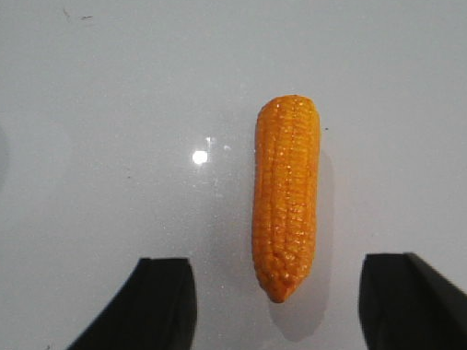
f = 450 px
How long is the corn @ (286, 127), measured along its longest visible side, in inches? ~5.2 inches.
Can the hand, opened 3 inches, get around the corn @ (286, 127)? Yes.
